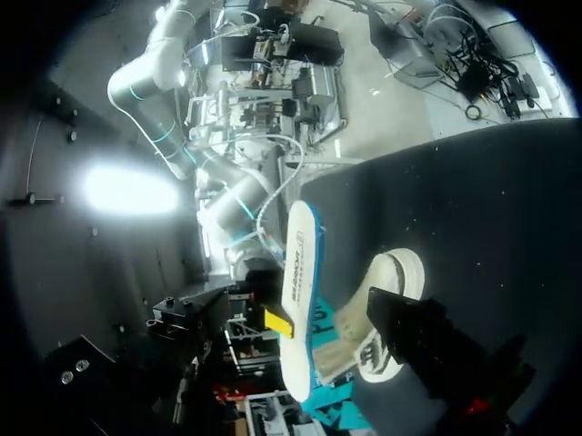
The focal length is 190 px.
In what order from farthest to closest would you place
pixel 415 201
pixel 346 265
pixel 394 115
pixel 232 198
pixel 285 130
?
pixel 285 130 > pixel 394 115 > pixel 346 265 > pixel 232 198 > pixel 415 201

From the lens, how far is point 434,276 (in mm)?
193

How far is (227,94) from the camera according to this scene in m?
1.476

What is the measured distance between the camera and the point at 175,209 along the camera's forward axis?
4.553 meters

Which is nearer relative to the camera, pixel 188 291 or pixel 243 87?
pixel 243 87

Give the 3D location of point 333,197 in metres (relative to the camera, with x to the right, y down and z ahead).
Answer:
(0.091, -0.066, 0.471)

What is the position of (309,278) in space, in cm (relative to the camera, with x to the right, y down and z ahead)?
(1.0, 4.1, 14.1)

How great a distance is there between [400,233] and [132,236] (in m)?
3.824

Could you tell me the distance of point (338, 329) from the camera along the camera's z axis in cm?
26.2

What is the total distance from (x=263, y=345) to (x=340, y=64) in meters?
5.083

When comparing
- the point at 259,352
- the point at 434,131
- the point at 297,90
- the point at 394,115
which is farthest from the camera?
the point at 259,352

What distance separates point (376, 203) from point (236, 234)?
28.3 centimetres

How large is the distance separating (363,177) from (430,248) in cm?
18.6

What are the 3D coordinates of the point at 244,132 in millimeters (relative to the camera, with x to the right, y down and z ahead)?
(-1043, -1825, 3414)

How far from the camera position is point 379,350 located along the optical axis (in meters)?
0.205

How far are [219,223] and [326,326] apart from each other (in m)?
0.359

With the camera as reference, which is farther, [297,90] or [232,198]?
[297,90]

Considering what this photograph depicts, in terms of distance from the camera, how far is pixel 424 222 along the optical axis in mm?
210

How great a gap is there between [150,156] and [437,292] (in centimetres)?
454.8

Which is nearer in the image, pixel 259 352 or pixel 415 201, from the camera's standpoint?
pixel 415 201

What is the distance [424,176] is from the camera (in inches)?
7.93

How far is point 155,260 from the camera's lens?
3.277 metres

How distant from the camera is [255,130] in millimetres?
3471
